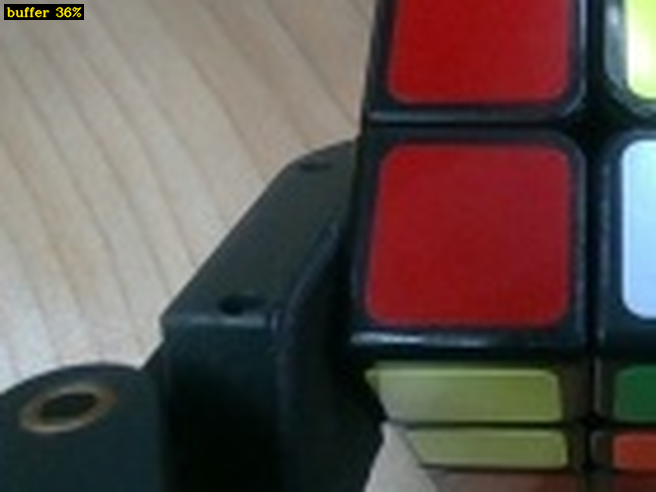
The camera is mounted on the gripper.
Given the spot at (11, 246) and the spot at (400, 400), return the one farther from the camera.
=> spot at (11, 246)
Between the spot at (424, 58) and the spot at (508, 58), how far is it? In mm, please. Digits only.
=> 6
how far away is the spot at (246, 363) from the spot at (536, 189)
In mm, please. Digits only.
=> 21
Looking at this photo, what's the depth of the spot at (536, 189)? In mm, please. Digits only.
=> 66
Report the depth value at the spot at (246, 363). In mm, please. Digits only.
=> 65
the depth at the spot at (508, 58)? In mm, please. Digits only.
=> 71
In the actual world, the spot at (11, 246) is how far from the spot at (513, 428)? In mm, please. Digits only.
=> 103
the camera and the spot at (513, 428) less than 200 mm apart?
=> yes
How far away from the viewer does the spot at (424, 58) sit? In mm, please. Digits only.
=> 72
